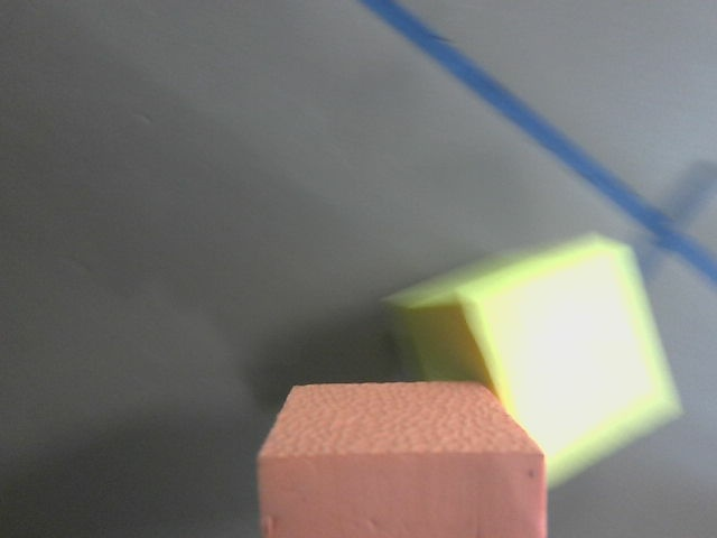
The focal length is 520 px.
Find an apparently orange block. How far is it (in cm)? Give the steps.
Pixel: (397, 460)
Endpoints: (258, 460), (543, 460)
Span in the image = 543 - 258 = 285 px
Real span ≈ 6.2 cm
Distance = focal length · real span / span in the image = 520 · 6.2 / 285 = 11.3 cm
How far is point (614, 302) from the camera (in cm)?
17.0
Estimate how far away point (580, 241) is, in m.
0.23
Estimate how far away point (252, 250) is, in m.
0.22
